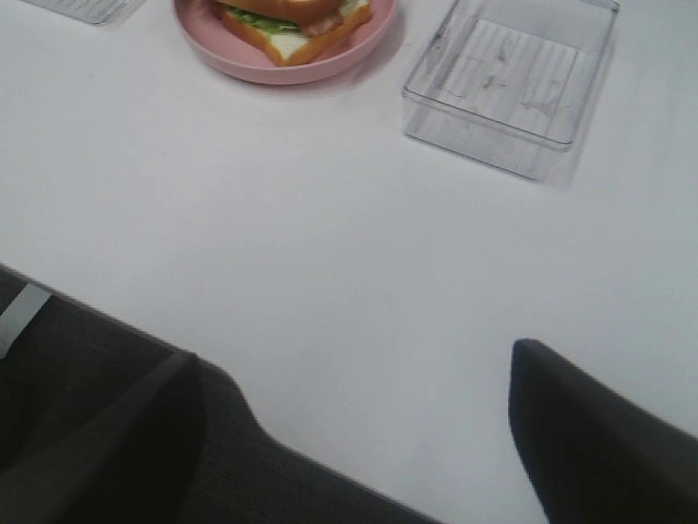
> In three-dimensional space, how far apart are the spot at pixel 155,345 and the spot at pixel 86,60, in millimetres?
281 mm
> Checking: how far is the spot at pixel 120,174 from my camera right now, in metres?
0.425 m
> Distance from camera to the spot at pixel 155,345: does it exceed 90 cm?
No
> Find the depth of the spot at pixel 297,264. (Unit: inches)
15.3 in
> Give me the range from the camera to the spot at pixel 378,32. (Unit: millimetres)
470 mm
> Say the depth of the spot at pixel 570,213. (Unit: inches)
16.5 in
